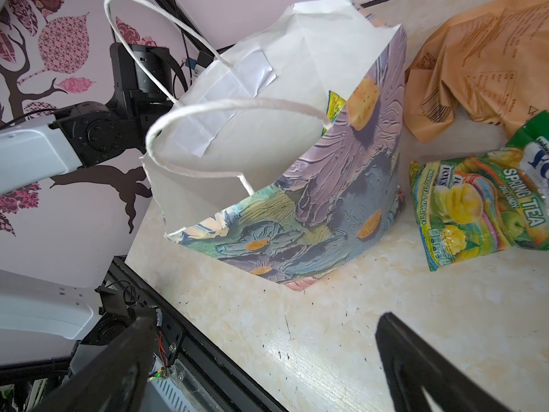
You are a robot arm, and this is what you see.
Sliding a ruler held flat across the picture from its bottom edge upward, which of the tan pouch at (x=504, y=60) or the green-yellow snack pouch at (x=522, y=195) does the ruler reach first?
the green-yellow snack pouch

Would a sideways shift to the camera's left take the gripper away from or toward the green-yellow snack pouch at (x=522, y=195)?
away from

